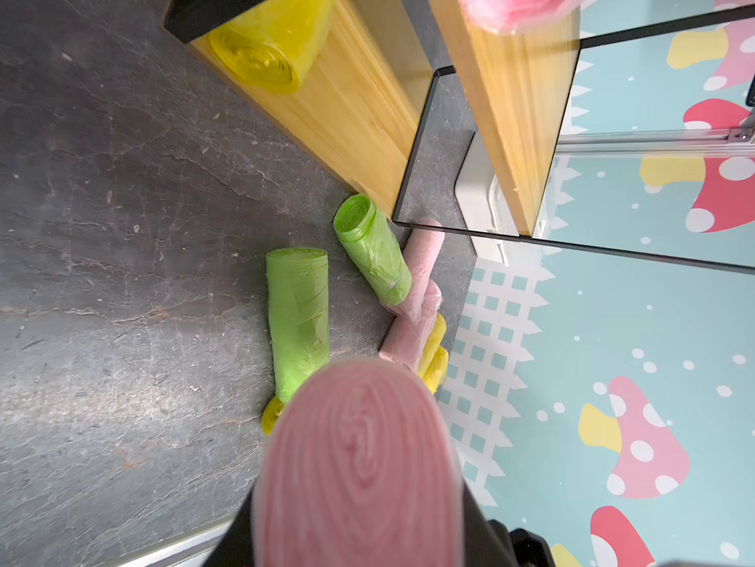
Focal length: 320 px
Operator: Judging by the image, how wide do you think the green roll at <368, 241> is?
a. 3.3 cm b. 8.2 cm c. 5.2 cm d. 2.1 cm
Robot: c.
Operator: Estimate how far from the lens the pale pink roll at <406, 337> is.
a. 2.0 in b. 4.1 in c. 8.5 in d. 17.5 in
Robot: d.
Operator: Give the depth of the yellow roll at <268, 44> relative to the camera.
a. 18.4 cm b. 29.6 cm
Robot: a.
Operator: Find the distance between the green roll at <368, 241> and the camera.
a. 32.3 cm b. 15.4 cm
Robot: a.
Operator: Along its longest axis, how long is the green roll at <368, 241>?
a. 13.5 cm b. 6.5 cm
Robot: a.
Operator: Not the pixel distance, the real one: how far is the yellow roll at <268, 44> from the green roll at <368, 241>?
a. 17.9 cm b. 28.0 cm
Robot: a.
